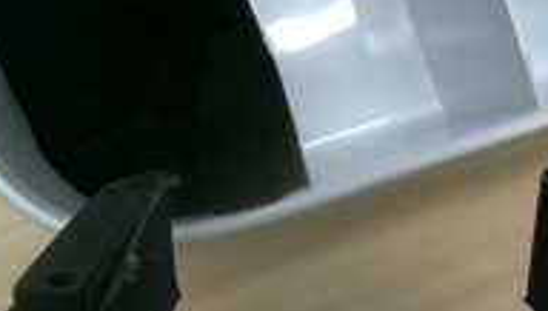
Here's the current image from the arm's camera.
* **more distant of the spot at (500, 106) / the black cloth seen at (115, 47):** the spot at (500, 106)
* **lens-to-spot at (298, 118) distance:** 19.7 cm
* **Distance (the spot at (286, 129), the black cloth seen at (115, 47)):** 4.4 cm
